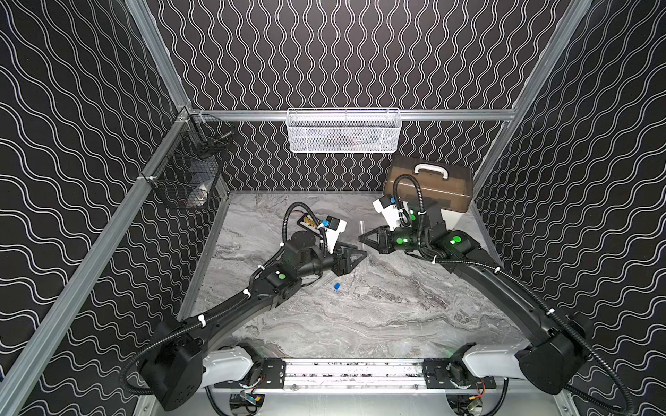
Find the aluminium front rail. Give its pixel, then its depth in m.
(300, 375), 0.772 m
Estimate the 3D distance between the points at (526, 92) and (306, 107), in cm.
76.0
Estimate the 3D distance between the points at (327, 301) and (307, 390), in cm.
26.7
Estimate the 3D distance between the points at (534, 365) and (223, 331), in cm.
54.1
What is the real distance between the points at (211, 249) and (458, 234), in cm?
93.2
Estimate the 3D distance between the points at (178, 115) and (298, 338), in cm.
86.5
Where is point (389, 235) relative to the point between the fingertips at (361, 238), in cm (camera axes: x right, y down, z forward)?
6.4, -1.3, -7.9
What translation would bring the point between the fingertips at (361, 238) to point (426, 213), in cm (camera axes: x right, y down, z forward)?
12.2, -6.7, -17.6
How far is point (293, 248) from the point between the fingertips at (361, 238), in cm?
23.1
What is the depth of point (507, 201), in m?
1.008
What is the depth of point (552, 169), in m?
0.791
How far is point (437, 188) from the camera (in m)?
0.951
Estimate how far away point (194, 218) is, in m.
1.022
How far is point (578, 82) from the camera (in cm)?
71.4
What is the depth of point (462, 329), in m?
0.846
